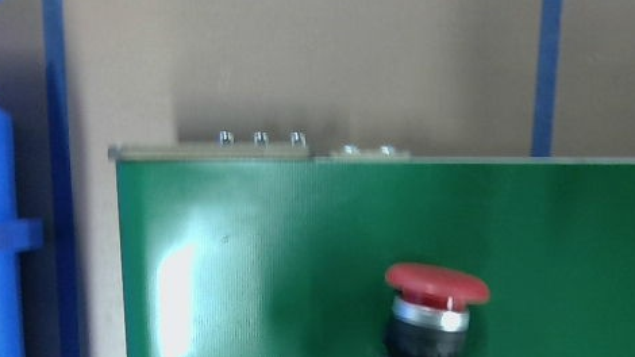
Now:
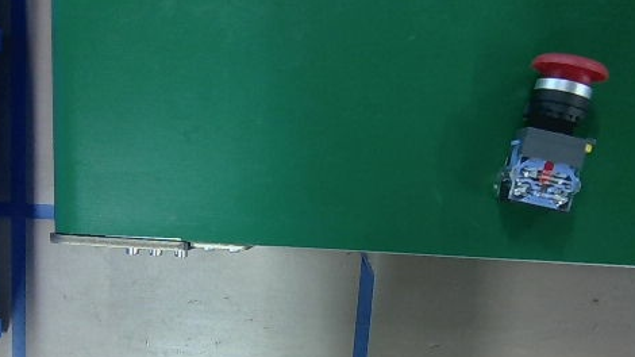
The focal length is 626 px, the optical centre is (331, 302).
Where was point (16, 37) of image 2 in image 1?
[60, 223]
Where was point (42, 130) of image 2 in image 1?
[98, 335]
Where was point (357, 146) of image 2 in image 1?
out of view
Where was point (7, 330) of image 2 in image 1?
out of view
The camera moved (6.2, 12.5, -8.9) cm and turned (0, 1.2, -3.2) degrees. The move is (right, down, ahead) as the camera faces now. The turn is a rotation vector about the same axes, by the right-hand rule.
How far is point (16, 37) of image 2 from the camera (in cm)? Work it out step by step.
Match in image 1: (60, 223)
Lens distortion: small
Corrected for the turn = (60, 223) rotated by (0, -1.2, 3.2) degrees = (49, 207)
Disparity in y = 207 - 37 = 170 px
Pixels from centre = 207 - 302 = -95 px
Depth = (focal length × move down - pixels from centre × move ahead) / disparity = (626 × 12.5 - (-95) × (-8.9)) / 170 = (7825 - 845.5) / 170 = 6979.5 / 170 = 41.1 cm
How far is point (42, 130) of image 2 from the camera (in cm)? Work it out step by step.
Match in image 1: (98, 335)
Lens distortion: small
Corrected for the turn = (98, 335) rotated by (0, -1.2, 3.2) degrees = (81, 322)
Disparity in y = 322 - 130 = 192 px
Pixels from centre = 322 - 302 = 20 px
Depth = (focal length × move down - pixels from centre × move ahead) / disparity = (626 × 12.5 - 20 × (-8.9)) / 192 = (7825 - (-178)) / 192 = 8003 / 192 = 41.7 cm
